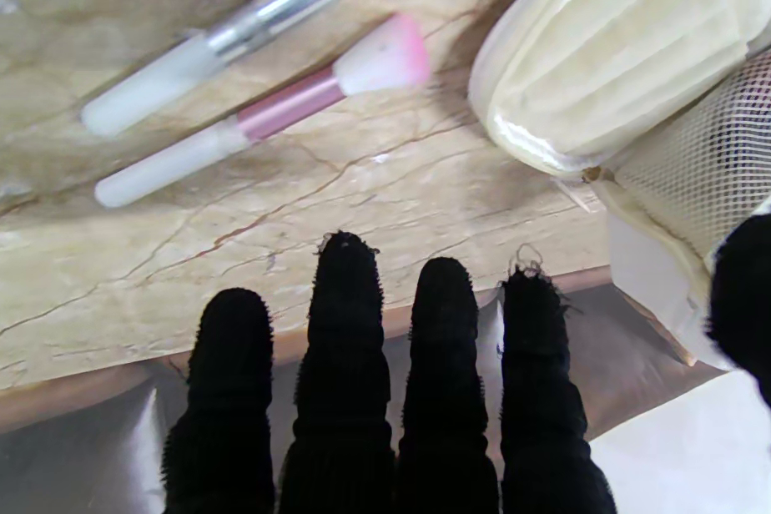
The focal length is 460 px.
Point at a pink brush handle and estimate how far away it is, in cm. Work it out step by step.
Pixel: (310, 94)
Opposite edges: (241, 130), (337, 81)
Size in pixels = sqrt((337 - 241)**2 + (130 - 81)**2) = 108 px
Physical size ~ 3.9 cm
Distance = focal length * physical size / size in pixels = 460 * 3.9 / 108 = 16.6 cm
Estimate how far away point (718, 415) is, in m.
0.664
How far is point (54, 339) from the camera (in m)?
0.313
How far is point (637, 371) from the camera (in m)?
0.657
